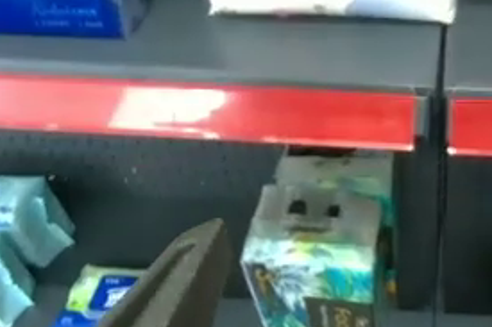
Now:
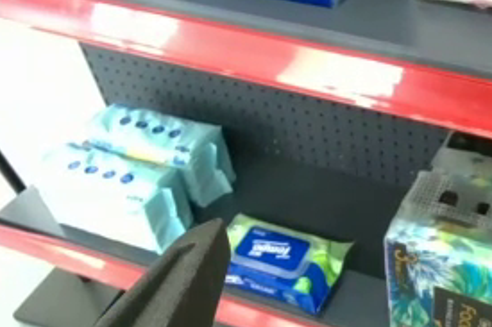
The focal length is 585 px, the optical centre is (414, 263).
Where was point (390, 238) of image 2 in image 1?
[247, 260]
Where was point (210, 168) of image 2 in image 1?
[41, 224]
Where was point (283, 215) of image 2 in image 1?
[135, 257]
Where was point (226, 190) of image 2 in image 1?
[66, 243]
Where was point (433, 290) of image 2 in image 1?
[303, 301]
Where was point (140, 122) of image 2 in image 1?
out of view
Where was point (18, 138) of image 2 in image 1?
out of view
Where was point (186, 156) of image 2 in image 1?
[10, 216]
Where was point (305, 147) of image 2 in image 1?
[144, 181]
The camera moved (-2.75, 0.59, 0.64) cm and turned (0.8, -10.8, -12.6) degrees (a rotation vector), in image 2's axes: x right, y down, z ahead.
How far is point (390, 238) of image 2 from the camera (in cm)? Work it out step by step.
Same point in image 1: (247, 260)
Lens distortion: small
Corrected for the turn = (247, 260) rotated by (-0.8, 10.8, 12.6) degrees = (364, 245)
Parallax in x = 364 − 390 = -26 px
Pixels from centre = 364 − 414 = -50 px
Depth = (focal length × move right − pixels from centre × move ahead) ÷ parallax = (585 × (-2.75) − (-50) × 0.64) ÷ (-26) = (-1608.75 − (-32)) ÷ (-26) = -1576.75 ÷ (-26) = 60.6 cm
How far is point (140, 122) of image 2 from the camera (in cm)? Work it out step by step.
Same point in image 1: out of view, so can't triangulate
Estimated depth ≈ 87.3 cm
